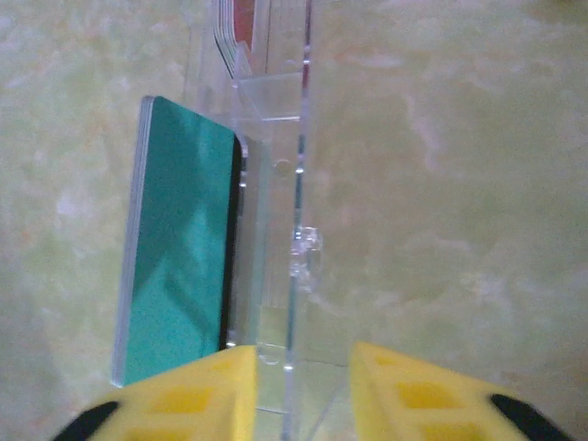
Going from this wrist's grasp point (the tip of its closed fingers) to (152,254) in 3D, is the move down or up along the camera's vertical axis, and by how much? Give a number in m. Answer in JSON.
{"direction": "up", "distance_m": 0.026}

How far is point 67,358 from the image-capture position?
22.3 centimetres

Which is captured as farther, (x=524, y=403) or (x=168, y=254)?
(x=168, y=254)

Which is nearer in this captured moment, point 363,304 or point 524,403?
point 524,403

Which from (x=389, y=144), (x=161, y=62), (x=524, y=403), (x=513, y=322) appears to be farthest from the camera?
(x=161, y=62)

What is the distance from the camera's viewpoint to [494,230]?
0.163 m

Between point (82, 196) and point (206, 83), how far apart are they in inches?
4.43

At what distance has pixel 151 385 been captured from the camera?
2.75 inches

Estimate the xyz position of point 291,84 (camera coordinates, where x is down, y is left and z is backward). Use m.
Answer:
(-0.078, 0.003, -0.203)

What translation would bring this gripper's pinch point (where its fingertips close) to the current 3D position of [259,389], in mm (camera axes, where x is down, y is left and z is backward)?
(51, 21, -92)

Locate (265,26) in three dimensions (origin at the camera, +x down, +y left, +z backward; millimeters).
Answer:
(-117, 19, -213)

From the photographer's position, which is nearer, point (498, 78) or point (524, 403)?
point (524, 403)

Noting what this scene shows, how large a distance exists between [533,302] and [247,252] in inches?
5.44

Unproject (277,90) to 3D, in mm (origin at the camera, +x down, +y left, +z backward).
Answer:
(-75, 11, -205)

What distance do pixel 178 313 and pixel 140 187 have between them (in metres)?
0.041

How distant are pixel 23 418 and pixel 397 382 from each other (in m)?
0.267

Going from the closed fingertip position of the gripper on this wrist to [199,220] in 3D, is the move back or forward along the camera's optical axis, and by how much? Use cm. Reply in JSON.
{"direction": "forward", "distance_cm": 2.8}

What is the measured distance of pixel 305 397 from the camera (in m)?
0.177

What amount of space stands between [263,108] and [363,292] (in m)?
0.117

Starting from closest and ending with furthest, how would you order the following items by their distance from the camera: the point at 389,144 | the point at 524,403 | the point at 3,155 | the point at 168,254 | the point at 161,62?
1. the point at 524,403
2. the point at 168,254
3. the point at 389,144
4. the point at 161,62
5. the point at 3,155

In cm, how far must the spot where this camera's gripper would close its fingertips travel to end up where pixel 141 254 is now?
5.5

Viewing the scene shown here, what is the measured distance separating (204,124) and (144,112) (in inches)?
0.83

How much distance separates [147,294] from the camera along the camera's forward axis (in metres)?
0.105

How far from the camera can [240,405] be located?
72 millimetres

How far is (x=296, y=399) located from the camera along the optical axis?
0.179m

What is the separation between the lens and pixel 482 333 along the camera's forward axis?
15.9 centimetres

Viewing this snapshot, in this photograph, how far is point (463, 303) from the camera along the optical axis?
16.3 cm
